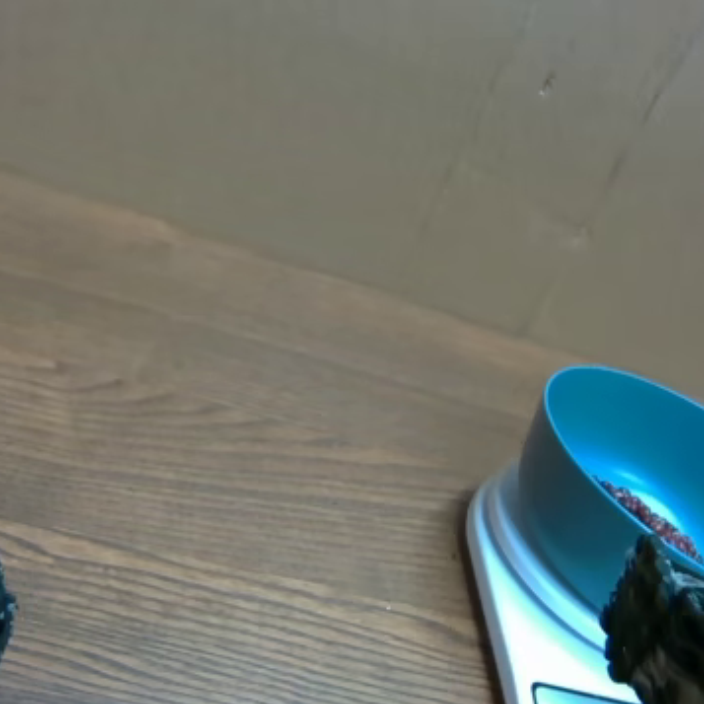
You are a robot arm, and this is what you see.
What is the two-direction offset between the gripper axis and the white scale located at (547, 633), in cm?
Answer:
Go 10.7 cm to the right and 18.0 cm down.
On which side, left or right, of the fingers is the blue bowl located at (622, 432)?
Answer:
Hmm, right.
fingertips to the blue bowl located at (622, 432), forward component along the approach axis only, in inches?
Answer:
10.4 in.
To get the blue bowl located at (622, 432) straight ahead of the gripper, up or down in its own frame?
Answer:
To aim directly at the blue bowl located at (622, 432), the end effector must shift, in its own frame, down.
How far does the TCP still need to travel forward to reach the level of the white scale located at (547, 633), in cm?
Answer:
Close to 14.5 cm.
